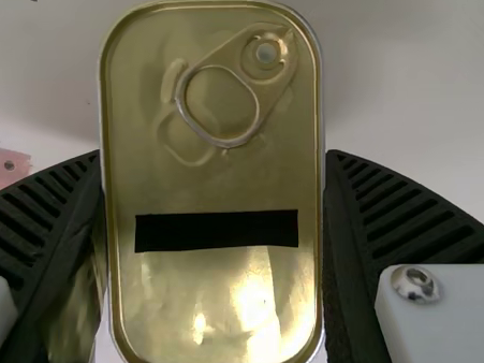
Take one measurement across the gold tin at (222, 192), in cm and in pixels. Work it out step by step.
Physical size ≈ 5.6 cm
Opposite edges: (105, 196), (323, 190)
Size in pixels = √((323 − 105)² + (196 − 190)²) = 218 px
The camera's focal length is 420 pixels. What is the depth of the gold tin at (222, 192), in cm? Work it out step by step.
Depth = focal length × physical size / size in pixels = 420 × 5.6 / 218 = 10.8 cm
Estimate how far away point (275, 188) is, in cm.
10.8
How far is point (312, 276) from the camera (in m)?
0.108
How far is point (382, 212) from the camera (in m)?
0.094
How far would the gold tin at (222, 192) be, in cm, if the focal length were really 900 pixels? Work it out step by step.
Depth = focal length × physical size / size in pixels = 900 × 5.6 / 218 = 23.1 cm
